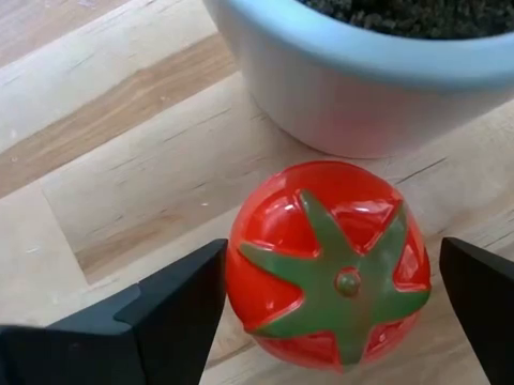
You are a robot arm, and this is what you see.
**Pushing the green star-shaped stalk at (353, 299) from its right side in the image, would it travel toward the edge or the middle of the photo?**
the middle

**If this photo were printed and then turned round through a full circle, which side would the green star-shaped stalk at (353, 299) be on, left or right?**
right

